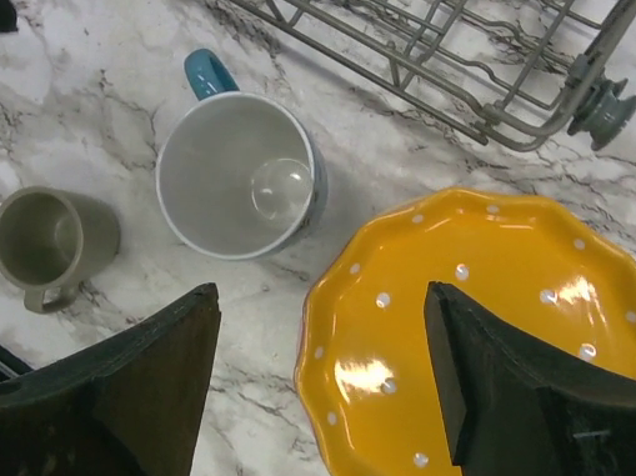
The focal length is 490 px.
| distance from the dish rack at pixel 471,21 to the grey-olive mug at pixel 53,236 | 324 mm |
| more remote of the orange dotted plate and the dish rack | the dish rack |
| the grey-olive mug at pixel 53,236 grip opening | 72 mm |
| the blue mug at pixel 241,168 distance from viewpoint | 317 mm |
